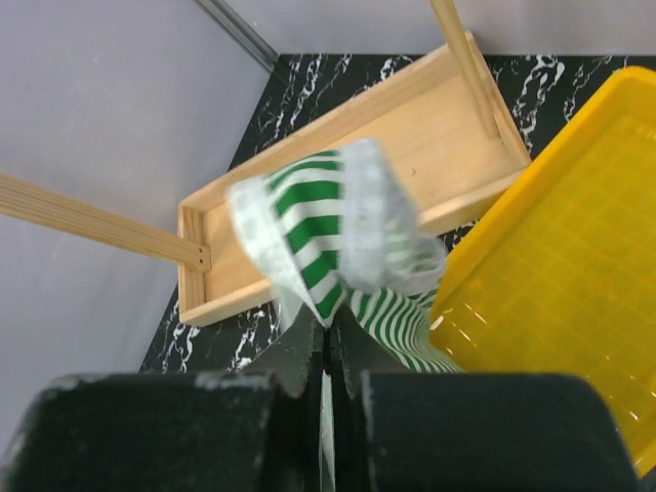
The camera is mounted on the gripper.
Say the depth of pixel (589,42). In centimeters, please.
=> Maybe 47.5 cm.
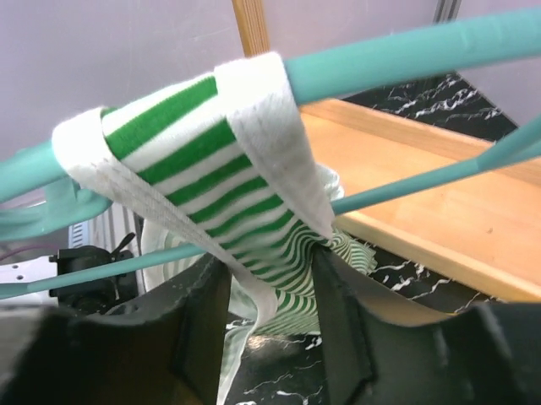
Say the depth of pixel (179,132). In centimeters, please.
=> Maybe 6.9 cm.
